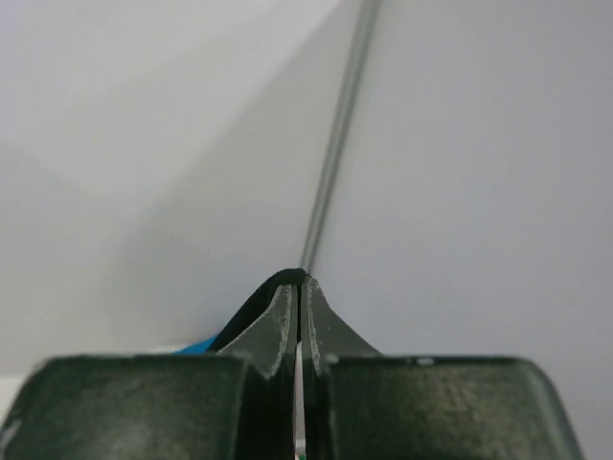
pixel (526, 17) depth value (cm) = 37.5
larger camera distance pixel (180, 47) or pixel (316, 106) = pixel (316, 106)
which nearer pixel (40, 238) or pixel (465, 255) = pixel (465, 255)
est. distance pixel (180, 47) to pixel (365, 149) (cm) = 34.4
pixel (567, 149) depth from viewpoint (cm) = 33.7
